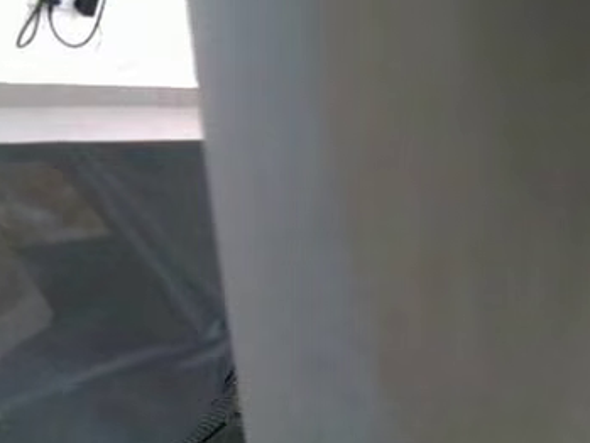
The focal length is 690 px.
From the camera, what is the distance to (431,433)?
0.053 meters

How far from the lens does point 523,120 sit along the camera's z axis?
41mm

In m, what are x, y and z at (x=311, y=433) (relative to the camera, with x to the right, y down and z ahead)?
(0.002, 0.018, 0.059)

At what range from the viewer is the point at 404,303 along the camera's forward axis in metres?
0.049

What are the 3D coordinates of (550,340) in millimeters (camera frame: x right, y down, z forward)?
(18, 8, 47)

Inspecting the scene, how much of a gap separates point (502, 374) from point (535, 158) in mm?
17

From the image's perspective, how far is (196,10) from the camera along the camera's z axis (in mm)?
52

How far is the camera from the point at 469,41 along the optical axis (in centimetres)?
4.1

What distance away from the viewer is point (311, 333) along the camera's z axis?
0.055m

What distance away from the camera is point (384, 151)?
0.046 m

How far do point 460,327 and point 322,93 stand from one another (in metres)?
0.019

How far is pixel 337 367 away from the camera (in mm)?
55

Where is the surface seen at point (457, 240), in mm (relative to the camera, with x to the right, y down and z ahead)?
(11, 1, 46)

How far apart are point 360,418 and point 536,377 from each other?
0.015 m

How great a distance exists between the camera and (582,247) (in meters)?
0.043

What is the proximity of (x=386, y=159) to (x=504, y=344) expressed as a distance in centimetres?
1.6
